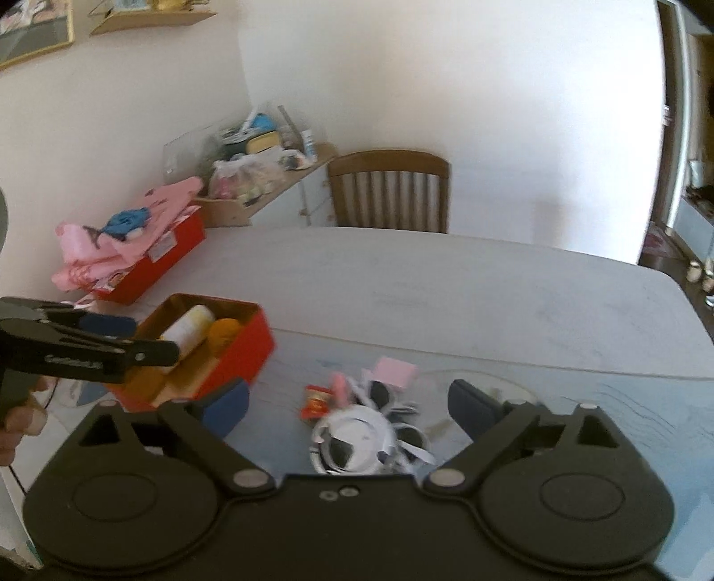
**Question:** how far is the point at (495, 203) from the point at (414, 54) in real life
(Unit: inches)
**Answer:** About 24.2 inches

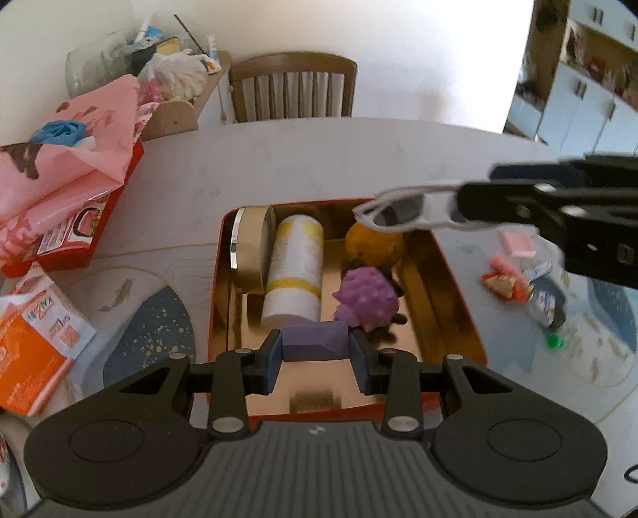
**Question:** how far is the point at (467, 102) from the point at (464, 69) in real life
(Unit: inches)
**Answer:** About 6.9 inches

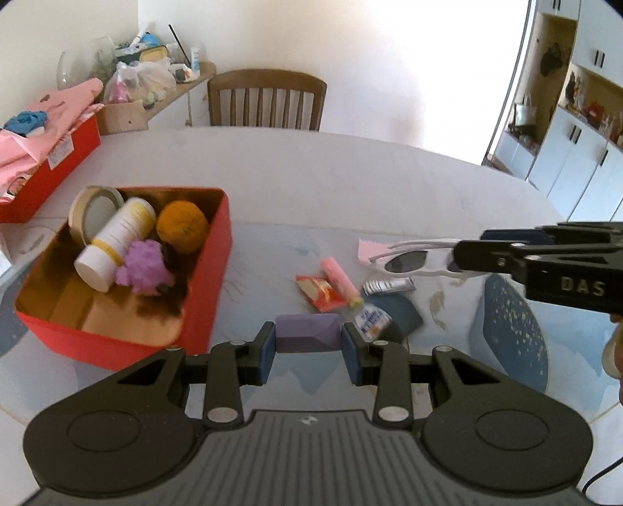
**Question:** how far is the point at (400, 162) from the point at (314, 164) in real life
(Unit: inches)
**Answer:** About 6.5 inches

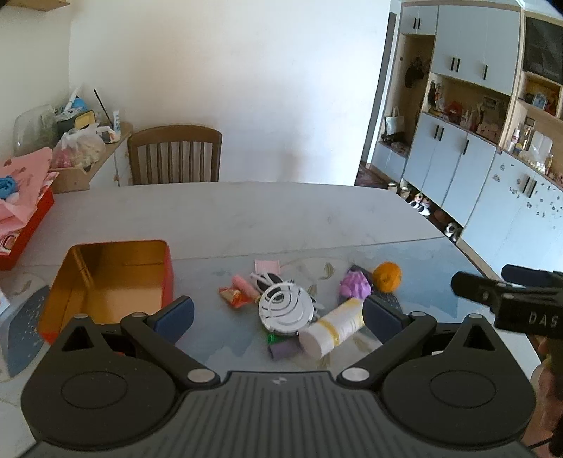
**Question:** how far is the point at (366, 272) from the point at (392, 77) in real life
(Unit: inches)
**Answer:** About 121.0 inches

